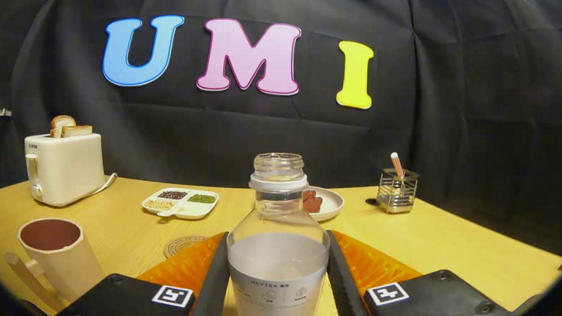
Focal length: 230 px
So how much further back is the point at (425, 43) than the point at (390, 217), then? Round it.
0.31 m
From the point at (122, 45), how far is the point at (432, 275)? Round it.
0.95 m
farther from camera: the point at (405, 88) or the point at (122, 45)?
The point at (405, 88)
